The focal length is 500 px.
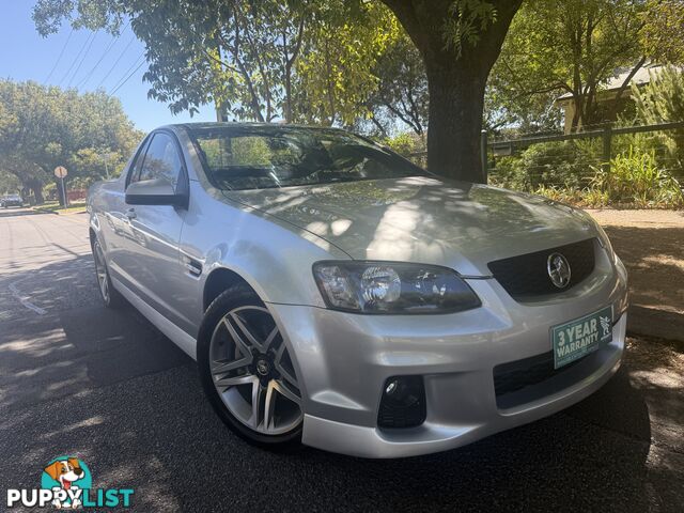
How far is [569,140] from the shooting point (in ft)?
35.1

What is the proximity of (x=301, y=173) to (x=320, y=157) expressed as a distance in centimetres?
32

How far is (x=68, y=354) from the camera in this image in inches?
145

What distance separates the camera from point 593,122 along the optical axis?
71.7 feet

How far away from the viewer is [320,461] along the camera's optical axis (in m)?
2.16

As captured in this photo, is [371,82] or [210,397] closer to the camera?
[210,397]

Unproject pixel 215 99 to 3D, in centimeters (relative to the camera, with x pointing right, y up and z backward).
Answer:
(-254, 314, -995)

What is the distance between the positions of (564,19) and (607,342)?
19412 mm

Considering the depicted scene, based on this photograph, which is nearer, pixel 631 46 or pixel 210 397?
pixel 210 397

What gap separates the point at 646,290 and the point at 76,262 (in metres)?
8.06

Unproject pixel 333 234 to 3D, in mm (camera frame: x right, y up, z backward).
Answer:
(-32, 89, -2006)

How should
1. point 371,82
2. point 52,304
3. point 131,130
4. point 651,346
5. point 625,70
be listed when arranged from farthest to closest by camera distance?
1. point 131,130
2. point 625,70
3. point 371,82
4. point 52,304
5. point 651,346

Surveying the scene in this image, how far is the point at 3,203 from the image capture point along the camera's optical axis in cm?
5947

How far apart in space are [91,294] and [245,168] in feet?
12.0

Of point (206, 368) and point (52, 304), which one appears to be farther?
point (52, 304)

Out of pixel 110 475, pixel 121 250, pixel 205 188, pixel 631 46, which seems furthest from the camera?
pixel 631 46

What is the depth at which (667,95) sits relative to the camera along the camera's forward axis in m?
10.1

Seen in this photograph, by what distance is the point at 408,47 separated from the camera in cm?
2350

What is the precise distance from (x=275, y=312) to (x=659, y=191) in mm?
9309

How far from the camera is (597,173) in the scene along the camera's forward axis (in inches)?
391

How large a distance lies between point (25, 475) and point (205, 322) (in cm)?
100

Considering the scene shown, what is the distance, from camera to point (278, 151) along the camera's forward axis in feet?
10.5

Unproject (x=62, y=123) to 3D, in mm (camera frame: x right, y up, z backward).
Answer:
(-22902, 10904, -40625)
